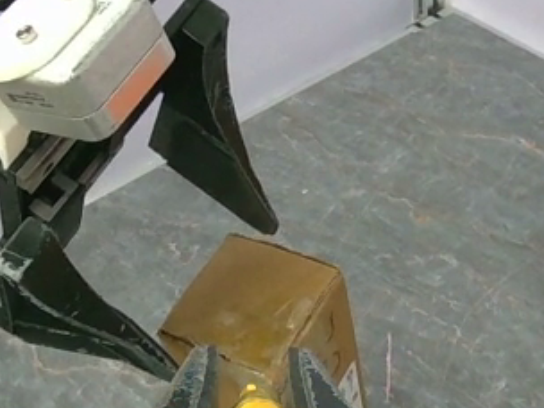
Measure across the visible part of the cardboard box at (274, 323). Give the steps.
Actual size ~ 10.0 cm
Edges: (163, 323), (351, 323)
Size in the image = 351 - 163 = 188 px
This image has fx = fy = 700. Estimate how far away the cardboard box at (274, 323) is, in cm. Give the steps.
Depth = focal length * actual size / size in the image = 700 * 10.0 / 188 = 37.2 cm
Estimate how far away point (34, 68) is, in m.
0.189
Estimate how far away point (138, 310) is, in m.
0.669
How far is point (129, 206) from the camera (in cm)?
77.1
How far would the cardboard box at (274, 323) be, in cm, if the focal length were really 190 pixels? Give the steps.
Depth = focal length * actual size / size in the image = 190 * 10.0 / 188 = 10.1 cm
